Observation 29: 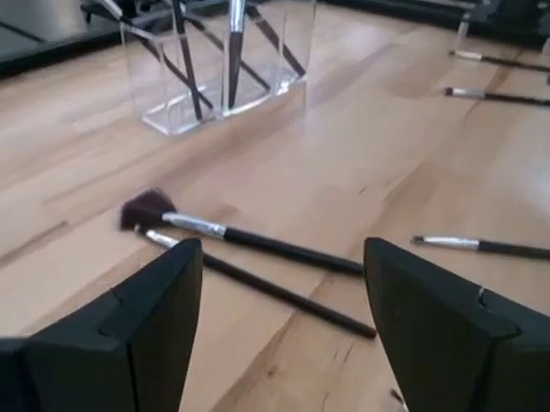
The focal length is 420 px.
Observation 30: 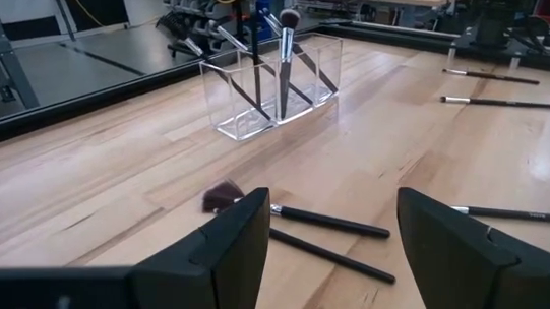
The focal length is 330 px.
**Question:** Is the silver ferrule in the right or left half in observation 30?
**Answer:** right

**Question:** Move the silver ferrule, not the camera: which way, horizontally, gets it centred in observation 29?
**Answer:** right

